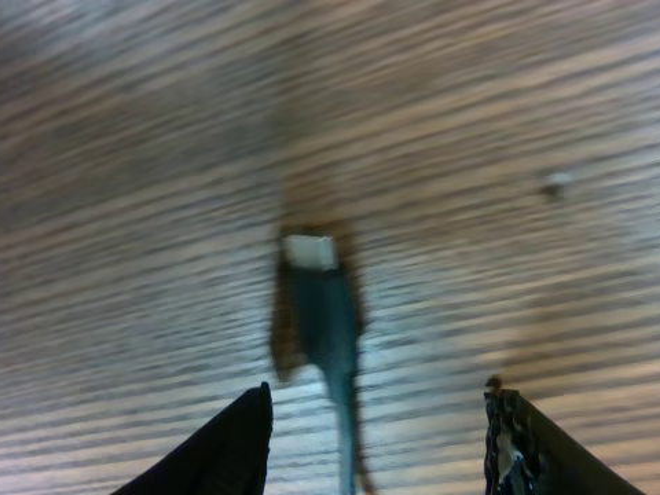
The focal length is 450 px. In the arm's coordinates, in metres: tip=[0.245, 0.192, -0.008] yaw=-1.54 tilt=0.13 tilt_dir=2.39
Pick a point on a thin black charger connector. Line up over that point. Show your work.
Thin black charger connector: at (322, 301)
Where the gripper would land: (385, 386)
Gap right in the image ≈ -0.012 m
Gap up in the image ≈ 0.025 m
Image right, in the arm's axes = (cos(yaw), sin(yaw)) = (cos(-1.54), sin(-1.54)) = (0.031, -1.000)
Image up, in the arm's axes = (-sin(yaw), cos(yaw)) = (1.000, 0.031)
Move = gap right × image right + gap up × image up = -0.012 × (0.031, -1.000) + 0.025 × (1.000, 0.031) = (0.025, 0.013) m
Target = tip + move = (0.245, 0.192) + (0.025, 0.013) = (0.270, 0.205) m
Distance to move = √(0.025² + 0.013²) = 0.028 m
Lined up already (within 0.02 m)? 0.028 ≥ 0.02, so no
